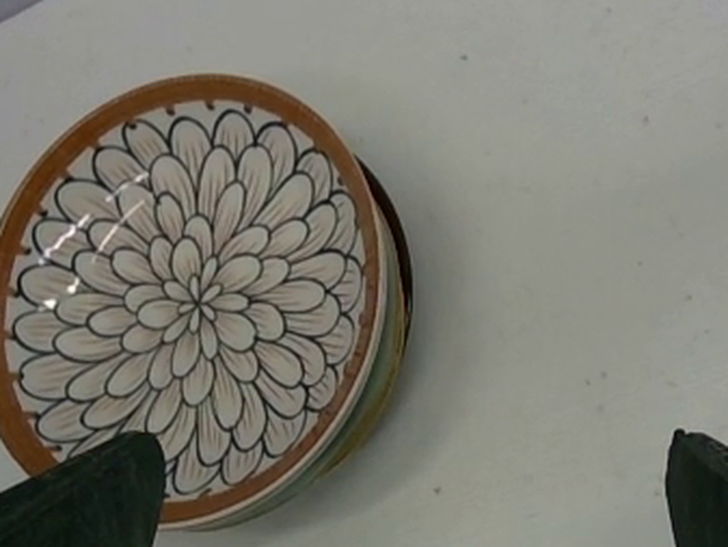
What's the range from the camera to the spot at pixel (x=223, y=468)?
About 37 centimetres.
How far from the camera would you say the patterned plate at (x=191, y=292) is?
About 41 centimetres.
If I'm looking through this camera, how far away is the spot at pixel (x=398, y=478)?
About 40 centimetres.
